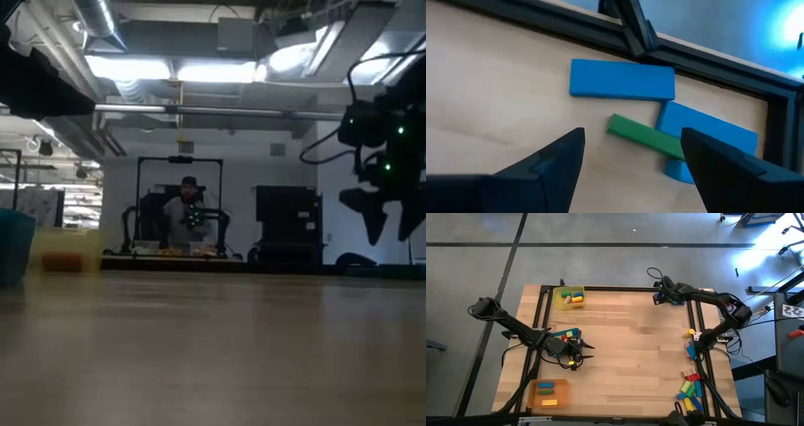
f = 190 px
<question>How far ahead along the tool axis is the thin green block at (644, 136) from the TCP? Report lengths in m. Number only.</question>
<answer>0.053</answer>
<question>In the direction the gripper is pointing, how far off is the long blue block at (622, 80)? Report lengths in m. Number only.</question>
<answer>0.074</answer>
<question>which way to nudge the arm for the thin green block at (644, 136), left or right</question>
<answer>right</answer>
